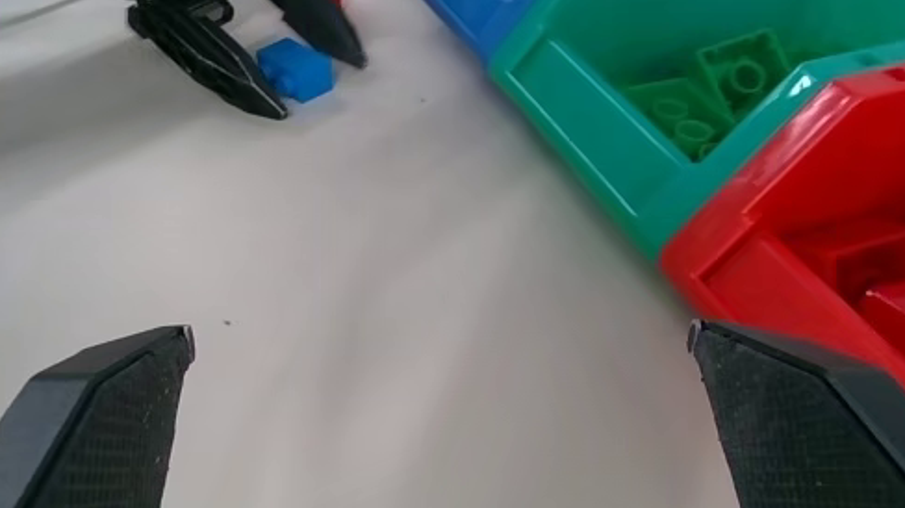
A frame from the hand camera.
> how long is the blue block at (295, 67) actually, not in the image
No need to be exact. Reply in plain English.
I'd put the blue block at (295, 67) at 36 millimetres.
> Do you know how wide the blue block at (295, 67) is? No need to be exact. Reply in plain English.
25 millimetres wide.
